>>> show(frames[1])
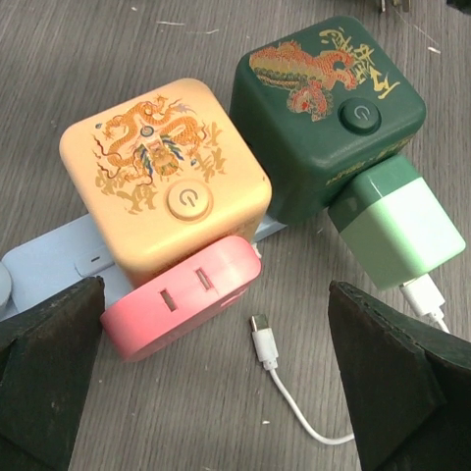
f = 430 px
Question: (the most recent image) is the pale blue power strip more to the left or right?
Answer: left

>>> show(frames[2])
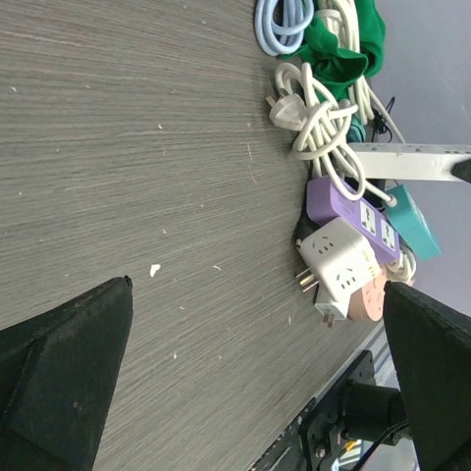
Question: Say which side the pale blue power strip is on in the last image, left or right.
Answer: right

